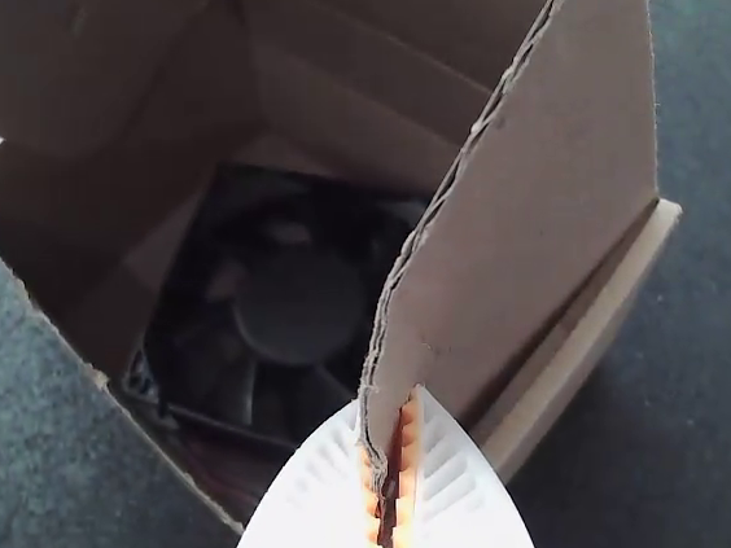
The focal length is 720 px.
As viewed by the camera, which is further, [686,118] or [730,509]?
[686,118]

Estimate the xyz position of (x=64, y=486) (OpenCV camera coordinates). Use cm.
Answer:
(-10.8, 7.5, 22.3)

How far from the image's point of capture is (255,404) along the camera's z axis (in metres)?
0.230

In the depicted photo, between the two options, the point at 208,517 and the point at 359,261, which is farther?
the point at 359,261

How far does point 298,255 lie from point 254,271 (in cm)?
1.7

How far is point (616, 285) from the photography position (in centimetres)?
19.2

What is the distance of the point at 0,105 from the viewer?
0.582 feet

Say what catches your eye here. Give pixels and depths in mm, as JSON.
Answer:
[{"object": "cooling fan", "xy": [279, 320], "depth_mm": 243}]

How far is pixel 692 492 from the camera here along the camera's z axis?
21.6cm

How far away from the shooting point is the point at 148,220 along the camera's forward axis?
0.270 metres

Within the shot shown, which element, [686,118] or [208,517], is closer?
[208,517]

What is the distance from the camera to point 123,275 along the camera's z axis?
0.870ft

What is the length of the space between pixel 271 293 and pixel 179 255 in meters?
0.041

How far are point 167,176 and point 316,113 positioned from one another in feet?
0.207

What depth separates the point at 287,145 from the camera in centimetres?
29.2

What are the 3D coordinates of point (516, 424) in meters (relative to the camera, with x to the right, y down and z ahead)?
(0.038, 0.037, 0.173)

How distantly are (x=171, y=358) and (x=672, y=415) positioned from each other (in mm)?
179

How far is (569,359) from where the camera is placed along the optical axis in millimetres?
182
